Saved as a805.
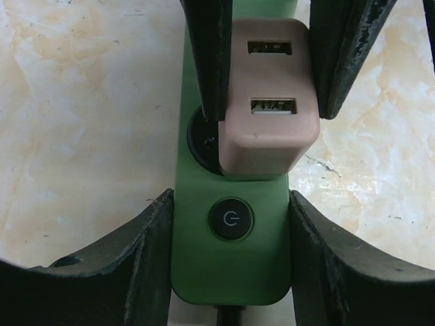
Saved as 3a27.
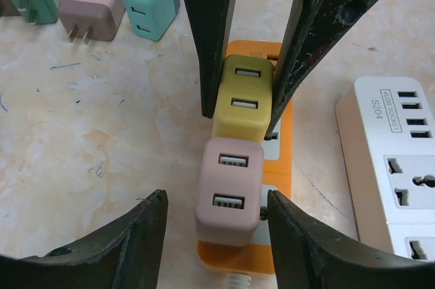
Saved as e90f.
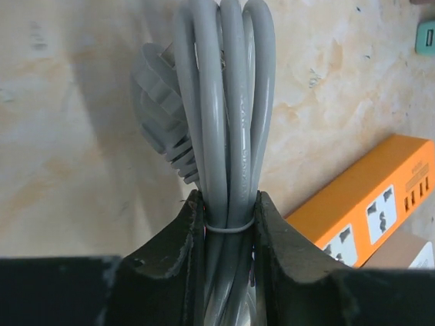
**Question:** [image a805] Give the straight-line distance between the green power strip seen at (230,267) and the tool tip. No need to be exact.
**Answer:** 0.04 m

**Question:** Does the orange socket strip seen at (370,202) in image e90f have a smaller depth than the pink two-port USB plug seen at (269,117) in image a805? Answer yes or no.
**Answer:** no

